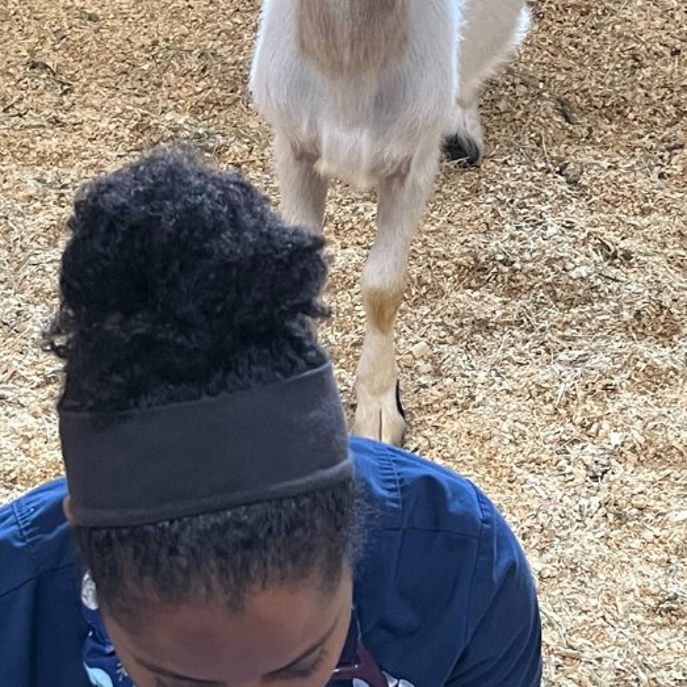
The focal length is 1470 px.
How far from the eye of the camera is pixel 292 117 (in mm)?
2636

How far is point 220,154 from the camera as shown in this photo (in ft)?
11.3

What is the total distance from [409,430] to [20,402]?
2.48 ft

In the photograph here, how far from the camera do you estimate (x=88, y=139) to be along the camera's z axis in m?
3.46

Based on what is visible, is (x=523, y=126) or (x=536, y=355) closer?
(x=536, y=355)

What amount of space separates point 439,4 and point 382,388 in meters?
0.72

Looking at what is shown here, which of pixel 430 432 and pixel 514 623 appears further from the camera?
pixel 430 432

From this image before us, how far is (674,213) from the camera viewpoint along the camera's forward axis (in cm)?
336

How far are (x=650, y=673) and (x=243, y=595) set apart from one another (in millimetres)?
1428

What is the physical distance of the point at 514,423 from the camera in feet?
9.38

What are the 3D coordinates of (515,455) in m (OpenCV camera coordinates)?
(0.32, 0.21, 2.80)

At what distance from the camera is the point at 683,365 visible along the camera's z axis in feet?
9.77

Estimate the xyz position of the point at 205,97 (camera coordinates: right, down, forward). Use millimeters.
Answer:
(-341, -607, 3602)

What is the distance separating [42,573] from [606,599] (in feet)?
4.69

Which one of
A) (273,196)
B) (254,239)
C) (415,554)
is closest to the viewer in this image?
(254,239)

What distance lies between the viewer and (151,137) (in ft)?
11.4

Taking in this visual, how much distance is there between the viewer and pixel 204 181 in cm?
116

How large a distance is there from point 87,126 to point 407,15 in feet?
3.99

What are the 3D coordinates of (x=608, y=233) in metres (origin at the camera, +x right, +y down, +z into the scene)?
(0.59, -0.25, 3.30)

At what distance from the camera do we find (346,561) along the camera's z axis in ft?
4.01

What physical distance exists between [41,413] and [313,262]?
1.74 m

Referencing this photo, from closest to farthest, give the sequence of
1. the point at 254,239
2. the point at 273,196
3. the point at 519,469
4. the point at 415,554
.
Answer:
the point at 254,239
the point at 415,554
the point at 519,469
the point at 273,196

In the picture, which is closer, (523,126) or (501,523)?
(501,523)
